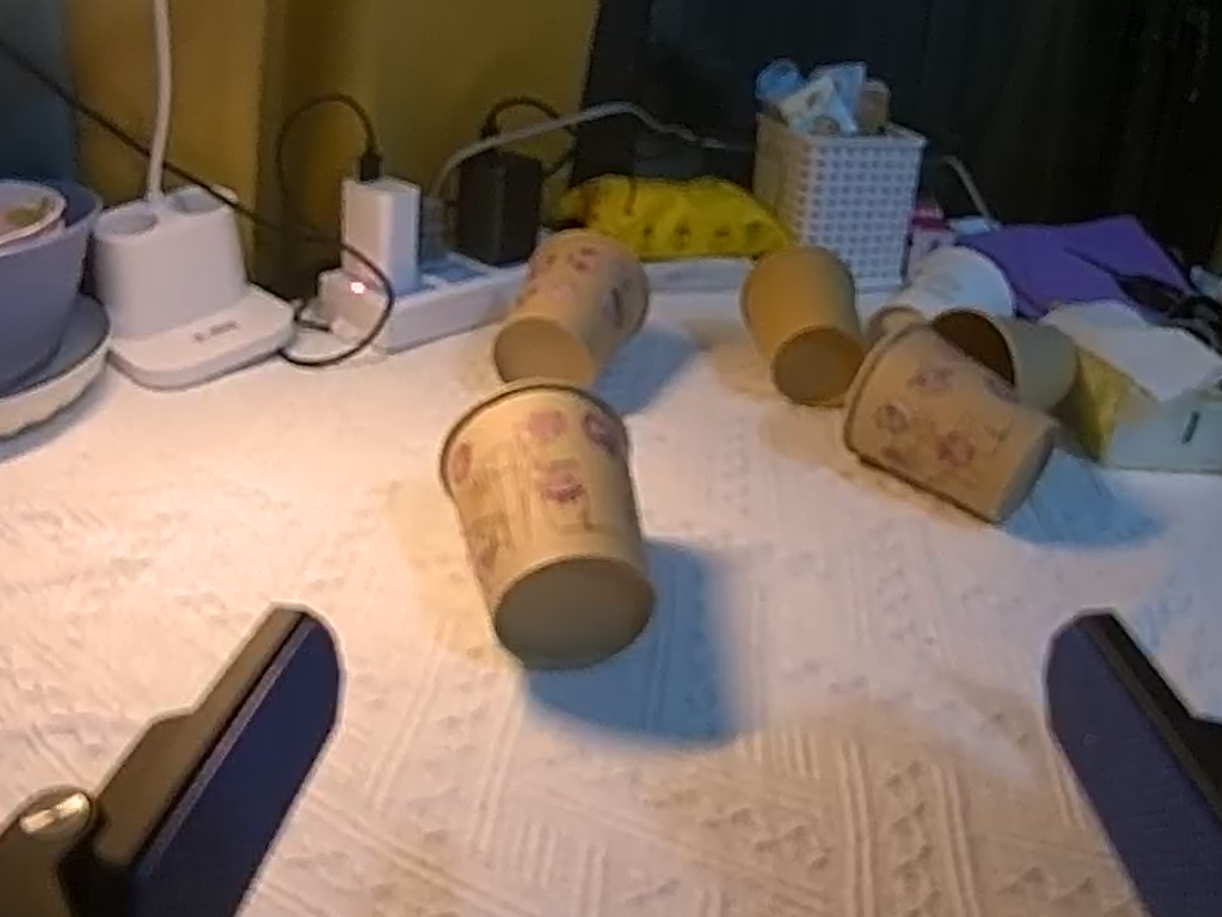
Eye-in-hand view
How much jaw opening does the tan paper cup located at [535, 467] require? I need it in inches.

About 2.2 inches, judging by the image.

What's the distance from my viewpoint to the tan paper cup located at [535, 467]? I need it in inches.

I'd estimate 11.9 inches.

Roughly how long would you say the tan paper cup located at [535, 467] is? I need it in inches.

It's about 3.9 inches long.

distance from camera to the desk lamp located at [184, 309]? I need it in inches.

About 18.3 inches.

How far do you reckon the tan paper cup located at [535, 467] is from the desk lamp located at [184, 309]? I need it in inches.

11.2 inches or so.

